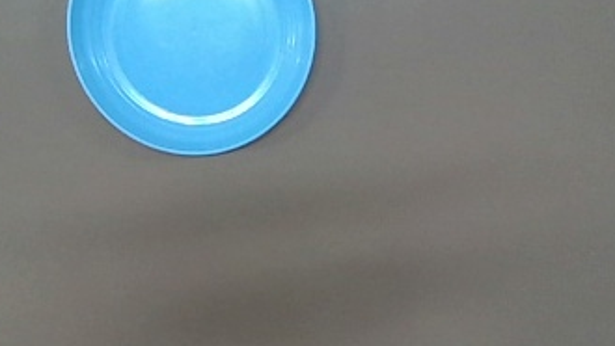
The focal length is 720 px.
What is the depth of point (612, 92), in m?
0.616
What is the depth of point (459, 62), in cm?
60.8
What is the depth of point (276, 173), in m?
0.629
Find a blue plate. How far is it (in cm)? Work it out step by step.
Pixel: (189, 6)
Endpoints: (68, 27), (314, 27)
Span in pixels = 314 - 68 = 246 px
True span ~ 19.7 cm
Distance from the camera = focal length * true span / span in pixels = 720 * 19.7 / 246 = 57.7 cm
